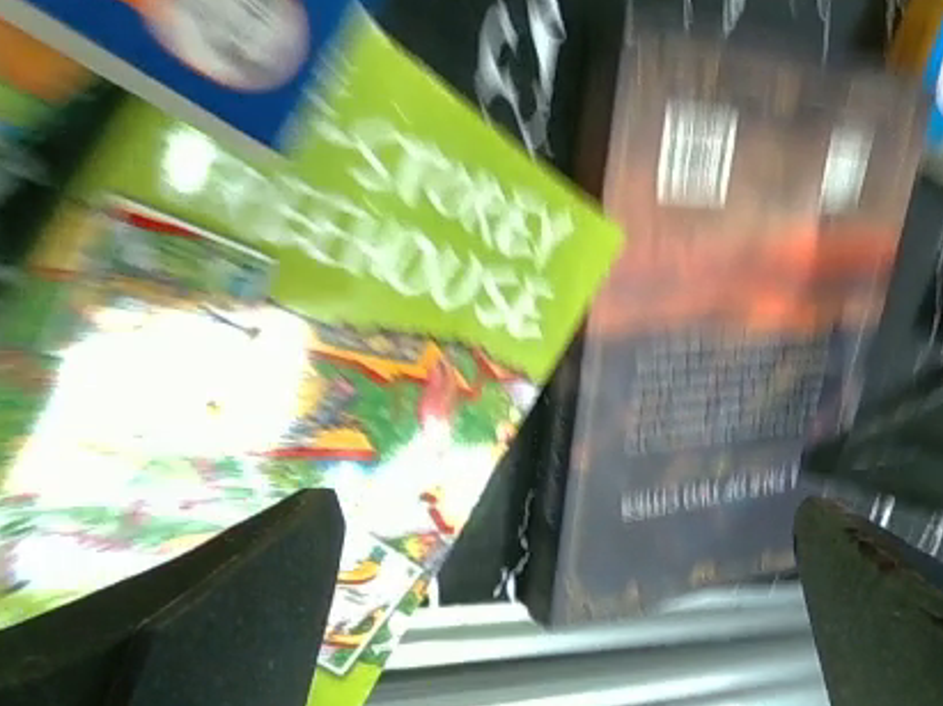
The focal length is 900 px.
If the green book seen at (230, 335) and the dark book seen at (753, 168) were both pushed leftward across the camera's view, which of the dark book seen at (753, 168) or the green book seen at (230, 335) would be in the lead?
the green book
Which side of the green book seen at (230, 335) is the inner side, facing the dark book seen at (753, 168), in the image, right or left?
right
